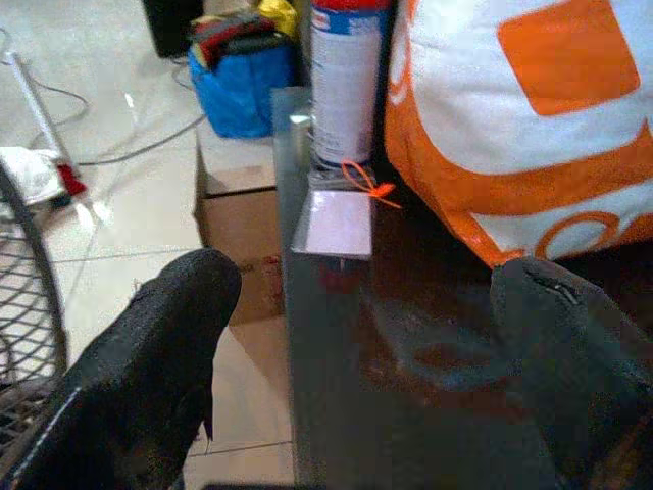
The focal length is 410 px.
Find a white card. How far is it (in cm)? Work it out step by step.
Position in the image: (337, 221)
Opposite edges: (309, 220), (370, 226)
Apparent size = √((370 − 309)² + (226 − 220)²) = 61 px
Physical size ≈ 5.4 cm
Depth = focal length × physical size ÷ apparent size = 410 × 5.4 ÷ 61 = 36.3 cm
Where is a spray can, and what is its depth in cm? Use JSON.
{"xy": [347, 71], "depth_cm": 34.5}
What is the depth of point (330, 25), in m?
0.321
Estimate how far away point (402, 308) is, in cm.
30.2
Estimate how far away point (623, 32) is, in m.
0.216
